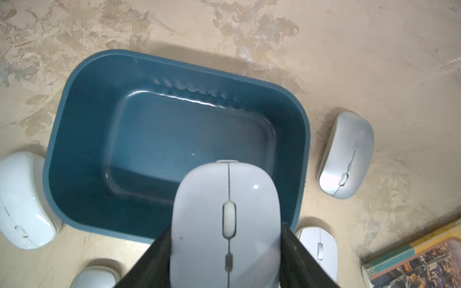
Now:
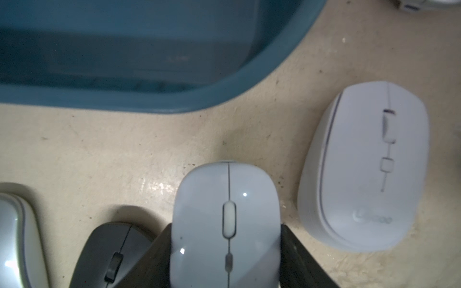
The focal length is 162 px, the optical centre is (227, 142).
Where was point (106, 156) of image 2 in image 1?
hidden
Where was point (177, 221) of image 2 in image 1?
moved
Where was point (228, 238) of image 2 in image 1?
moved
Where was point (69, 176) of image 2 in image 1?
hidden
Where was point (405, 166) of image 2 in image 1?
[327, 271]
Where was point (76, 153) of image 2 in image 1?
hidden
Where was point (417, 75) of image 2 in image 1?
[334, 221]
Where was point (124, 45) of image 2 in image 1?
hidden
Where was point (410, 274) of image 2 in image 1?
out of view
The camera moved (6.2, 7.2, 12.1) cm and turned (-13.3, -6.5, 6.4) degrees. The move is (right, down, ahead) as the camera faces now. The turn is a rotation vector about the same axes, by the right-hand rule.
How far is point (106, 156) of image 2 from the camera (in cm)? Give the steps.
Same point in image 1: hidden, so can't triangulate
Depth: about 12.3 cm
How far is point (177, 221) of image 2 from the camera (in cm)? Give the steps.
Same point in image 1: it moved, so can't triangulate
Depth: about 7.3 cm
